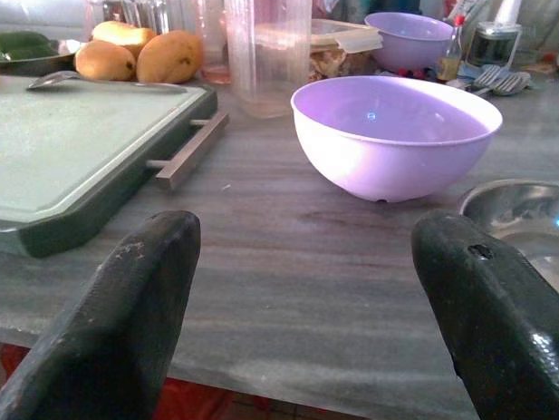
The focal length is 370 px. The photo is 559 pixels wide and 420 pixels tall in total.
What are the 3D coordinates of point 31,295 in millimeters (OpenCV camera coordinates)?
(-129, 44, 190)

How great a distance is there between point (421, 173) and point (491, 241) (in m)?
0.144

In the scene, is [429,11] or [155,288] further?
[429,11]

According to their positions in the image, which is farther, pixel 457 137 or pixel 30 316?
pixel 457 137

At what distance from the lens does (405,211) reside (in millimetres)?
246

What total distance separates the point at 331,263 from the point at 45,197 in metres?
0.181

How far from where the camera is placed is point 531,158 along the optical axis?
0.314 m

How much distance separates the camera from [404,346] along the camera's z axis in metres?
0.163

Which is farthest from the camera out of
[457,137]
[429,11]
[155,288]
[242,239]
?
[429,11]

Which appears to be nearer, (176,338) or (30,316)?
(176,338)

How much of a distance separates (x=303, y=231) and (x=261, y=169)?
87 mm

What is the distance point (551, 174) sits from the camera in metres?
0.290

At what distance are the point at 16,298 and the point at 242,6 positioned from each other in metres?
0.296

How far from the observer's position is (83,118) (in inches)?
13.55

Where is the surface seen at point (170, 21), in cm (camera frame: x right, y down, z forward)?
(-17.8, -30.9, 59.5)

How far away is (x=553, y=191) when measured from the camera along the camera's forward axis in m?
0.220

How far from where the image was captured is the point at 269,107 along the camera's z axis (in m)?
0.390

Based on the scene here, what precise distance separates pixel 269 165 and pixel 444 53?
34.7 centimetres

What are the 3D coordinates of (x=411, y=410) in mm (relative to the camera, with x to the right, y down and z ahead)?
(53, 80, 144)

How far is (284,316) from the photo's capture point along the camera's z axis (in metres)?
0.178

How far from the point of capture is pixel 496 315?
6.1 centimetres

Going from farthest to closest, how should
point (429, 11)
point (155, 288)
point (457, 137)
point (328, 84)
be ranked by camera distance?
point (429, 11)
point (328, 84)
point (457, 137)
point (155, 288)

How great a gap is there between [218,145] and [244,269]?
0.167 metres
